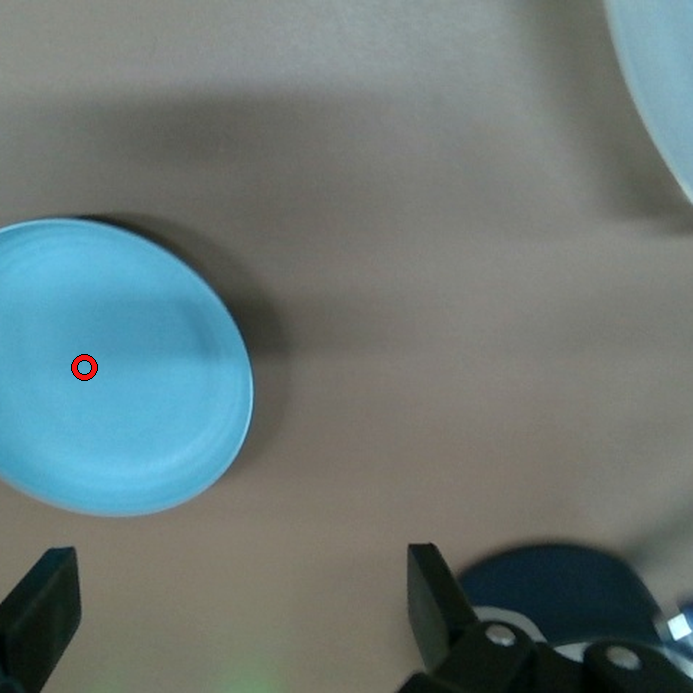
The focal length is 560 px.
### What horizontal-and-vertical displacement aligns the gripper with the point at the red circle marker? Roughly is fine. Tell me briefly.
11 centimeters left and 3 centimeters up should do it.

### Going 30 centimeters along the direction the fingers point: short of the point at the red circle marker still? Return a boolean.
False

